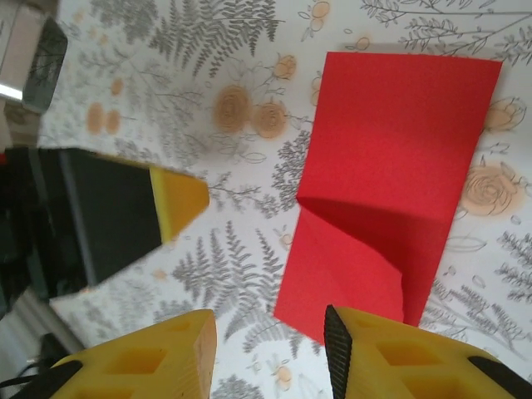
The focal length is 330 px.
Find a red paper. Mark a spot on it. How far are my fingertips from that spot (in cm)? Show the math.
Where the fingertips would meet: at (272, 322), depth ~ 9.3 cm
Red paper: at (400, 120), depth ~ 19.4 cm
Forward = object depth - fingertip depth = 19.4 - 9.3 = 10.1 cm
Right of the fingertips ~ 7.8 cm
Down from the fingertips ~ -8.2 cm
Total distance = sqrt(forward**2 + right**2 + down**2) = sqrt(10.1**2 + 7.8**2 + (-8.2)**2) = 15.2 cm
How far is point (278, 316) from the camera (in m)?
0.242
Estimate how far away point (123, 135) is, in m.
0.355
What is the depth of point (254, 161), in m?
0.255
